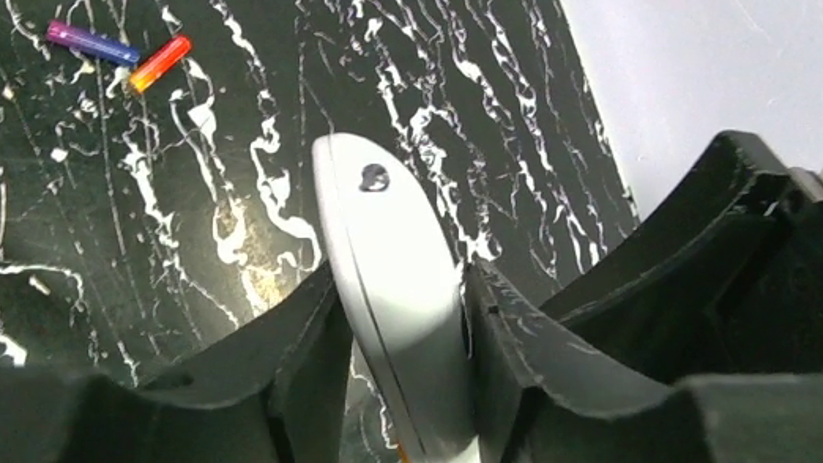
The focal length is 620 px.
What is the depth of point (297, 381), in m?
0.087
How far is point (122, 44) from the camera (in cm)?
32.5
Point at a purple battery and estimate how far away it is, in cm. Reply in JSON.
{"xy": [62, 35], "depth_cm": 30.7}
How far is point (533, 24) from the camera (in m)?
0.601
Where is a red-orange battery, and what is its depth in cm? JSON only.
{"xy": [178, 44], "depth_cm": 34.5}
